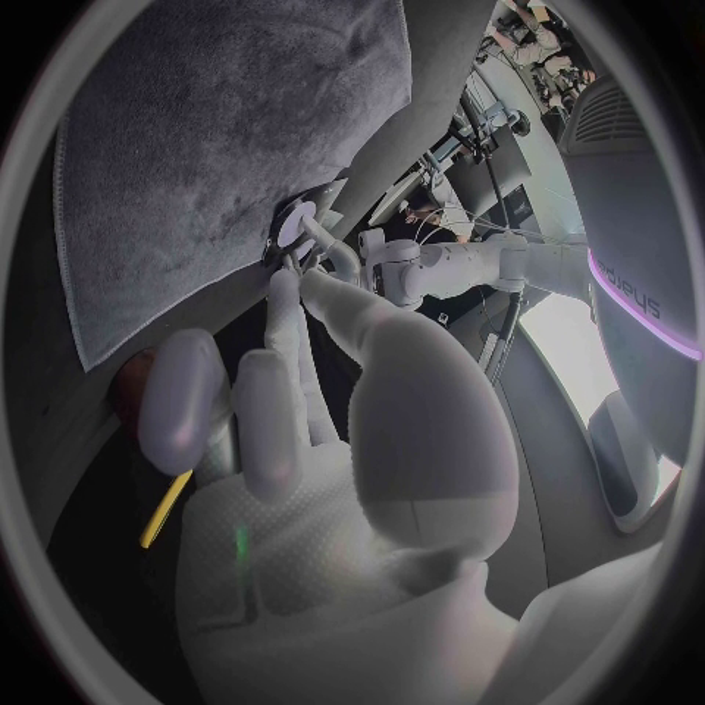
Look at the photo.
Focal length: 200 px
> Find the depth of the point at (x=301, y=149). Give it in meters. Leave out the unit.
0.155
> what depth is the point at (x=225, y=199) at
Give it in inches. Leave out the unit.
5.1
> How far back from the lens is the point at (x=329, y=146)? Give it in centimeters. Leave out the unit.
18.3
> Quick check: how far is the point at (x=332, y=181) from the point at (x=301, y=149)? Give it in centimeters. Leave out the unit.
12.2
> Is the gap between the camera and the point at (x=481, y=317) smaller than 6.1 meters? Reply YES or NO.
YES
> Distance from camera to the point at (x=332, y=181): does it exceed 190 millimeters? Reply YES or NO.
YES
